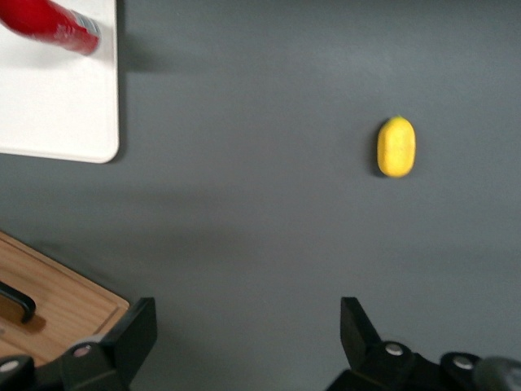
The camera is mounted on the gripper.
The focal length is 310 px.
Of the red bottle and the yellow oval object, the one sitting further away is the yellow oval object.
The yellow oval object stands 4.3 cm high.
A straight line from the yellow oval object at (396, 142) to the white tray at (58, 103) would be 50.1 cm long.
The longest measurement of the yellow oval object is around 8.5 cm.
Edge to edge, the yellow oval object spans 5.1 cm.
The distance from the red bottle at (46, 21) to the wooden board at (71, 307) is 39.4 cm.
